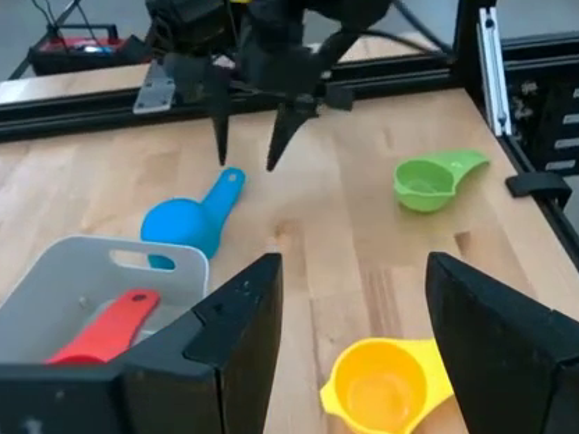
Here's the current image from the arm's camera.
Looking through the wrist camera, the vertical separation between the gripper's forward line and the red measuring cup at <105, 338> is 137mm down.
Lining the jaws up with the yellow measuring cup at <386, 387> requires a translation of 42mm to the right and 176mm down.
The along-axis distance from the fingertips to the yellow measuring cup at <386, 387> works out to 158mm.
Ignoring sideways offset, the red measuring cup at <105, 338> is ahead of the fingertips along the gripper's pointing direction by 159mm.
